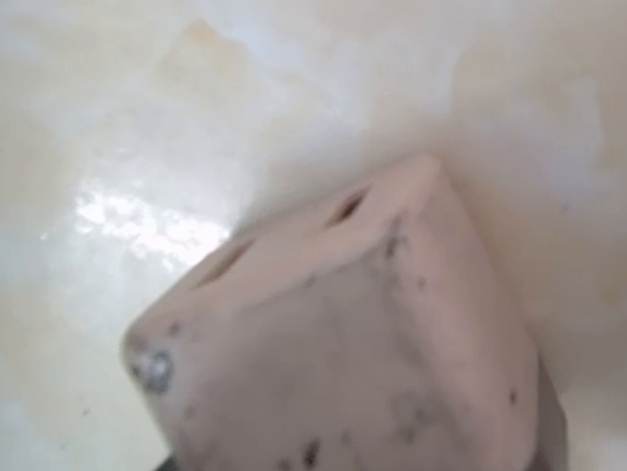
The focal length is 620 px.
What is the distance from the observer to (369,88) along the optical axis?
0.088m

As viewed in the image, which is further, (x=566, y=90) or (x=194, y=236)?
(x=194, y=236)

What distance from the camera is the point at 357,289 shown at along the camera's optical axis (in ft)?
0.227

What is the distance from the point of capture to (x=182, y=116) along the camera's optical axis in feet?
0.323

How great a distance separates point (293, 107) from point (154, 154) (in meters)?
0.022

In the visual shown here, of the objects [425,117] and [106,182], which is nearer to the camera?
[425,117]

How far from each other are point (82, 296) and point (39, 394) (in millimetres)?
19

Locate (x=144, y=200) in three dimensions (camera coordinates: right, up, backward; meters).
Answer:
(-0.023, 0.006, -0.106)

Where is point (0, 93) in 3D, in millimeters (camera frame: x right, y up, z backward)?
(-43, 20, -107)

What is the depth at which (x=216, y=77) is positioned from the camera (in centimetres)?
9.5

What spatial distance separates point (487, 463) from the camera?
71mm

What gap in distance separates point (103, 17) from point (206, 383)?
0.050m

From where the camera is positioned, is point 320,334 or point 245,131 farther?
point 245,131

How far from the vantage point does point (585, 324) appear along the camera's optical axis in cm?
9.0

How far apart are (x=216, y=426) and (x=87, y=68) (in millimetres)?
51

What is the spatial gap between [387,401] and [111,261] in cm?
5.6

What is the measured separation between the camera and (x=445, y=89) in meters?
0.084

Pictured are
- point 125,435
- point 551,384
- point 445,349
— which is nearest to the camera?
point 445,349

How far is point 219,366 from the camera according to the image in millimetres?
78

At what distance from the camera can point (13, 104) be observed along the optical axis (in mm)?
107

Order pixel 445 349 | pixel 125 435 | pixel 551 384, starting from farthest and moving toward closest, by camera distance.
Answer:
pixel 125 435 > pixel 551 384 > pixel 445 349

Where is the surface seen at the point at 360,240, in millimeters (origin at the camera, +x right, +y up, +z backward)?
(5, 0, -69)
